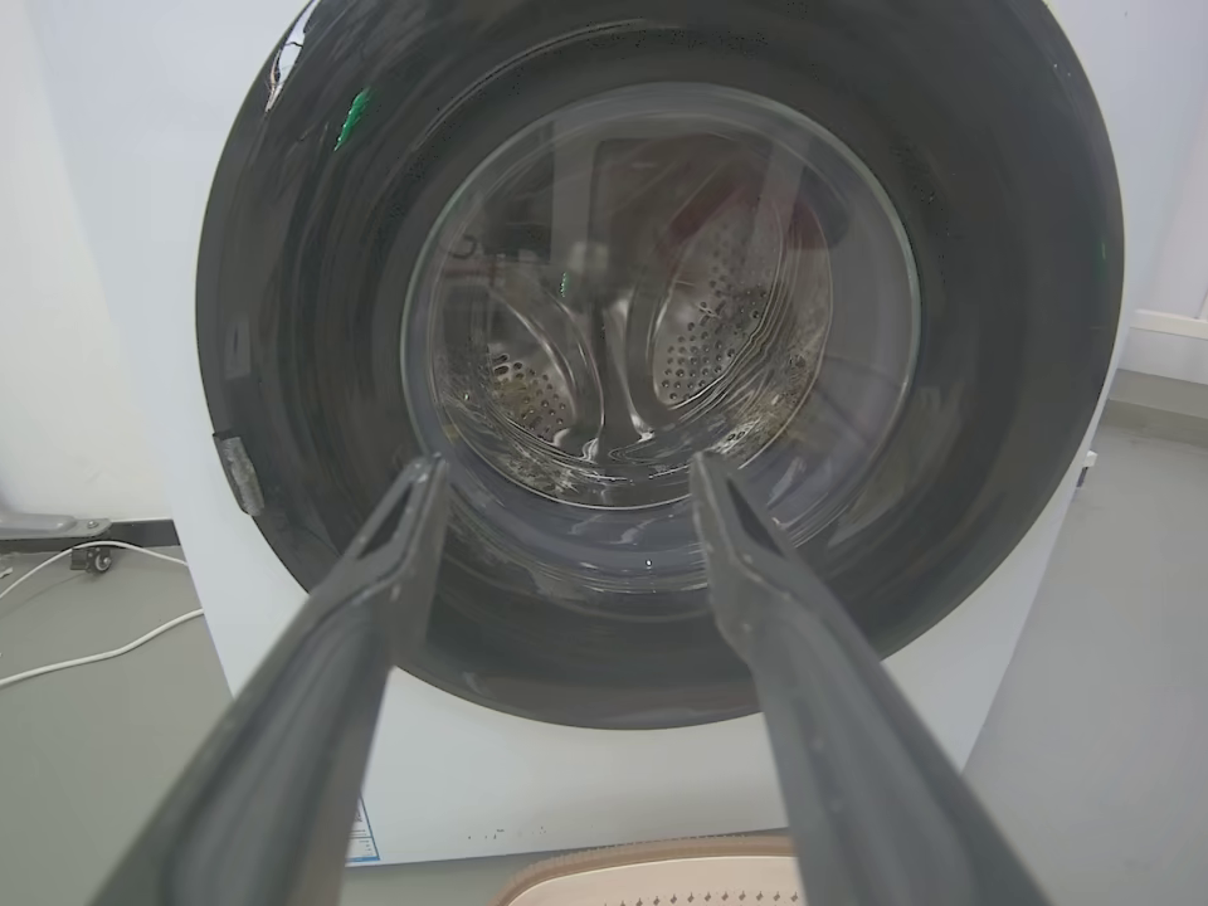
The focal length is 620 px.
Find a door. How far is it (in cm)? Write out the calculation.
Pixel: (310, 376)
Edges: (200, 364), (1107, 364)
Span in the image = 1107 - 200 = 907 px
Real span ~ 48.6 cm
Distance from the camera = focal length * real span / span in the image = 620 * 48.6 / 907 = 33.2 cm
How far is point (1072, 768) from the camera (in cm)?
64.1
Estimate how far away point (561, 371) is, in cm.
41.2
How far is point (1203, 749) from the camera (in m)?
0.646
